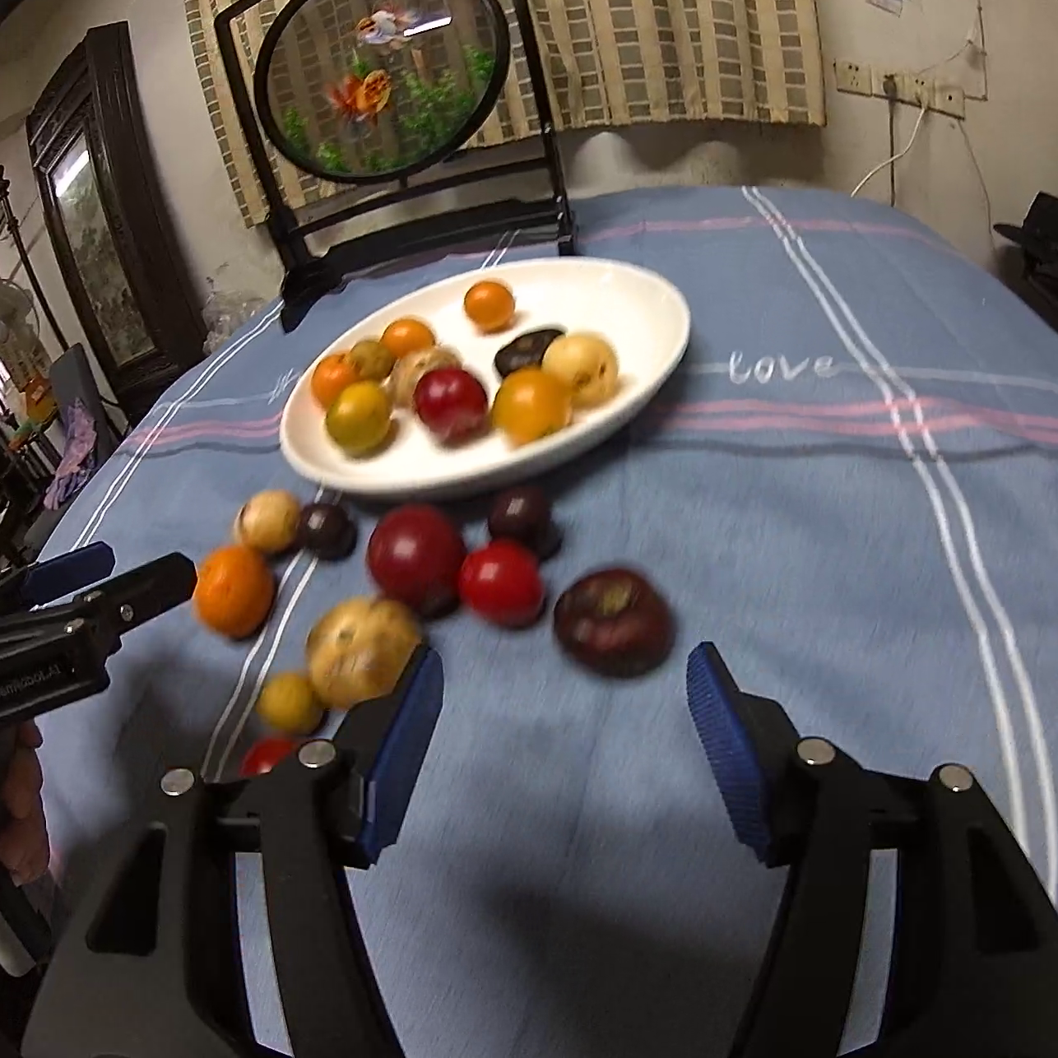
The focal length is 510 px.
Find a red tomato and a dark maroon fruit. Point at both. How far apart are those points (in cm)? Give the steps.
Red tomato: at (498, 577), depth ≈ 17.5 cm
Dark maroon fruit: at (613, 621), depth ≈ 15.8 cm
Offset across the image ≈ 4.0 cm
Depth offset = 17.5 - 15.8 = 1.7 cm
Distance = √(offset across the image² + depth offset²) = √(4.0² + 1.7²) = 4.3 cm
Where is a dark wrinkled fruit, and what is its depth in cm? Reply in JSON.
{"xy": [526, 350], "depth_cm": 27.3}
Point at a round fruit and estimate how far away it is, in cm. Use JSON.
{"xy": [234, 587], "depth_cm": 19.2}
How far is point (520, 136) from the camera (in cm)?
79.4
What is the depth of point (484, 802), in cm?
14.2
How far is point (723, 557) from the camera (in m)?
0.189
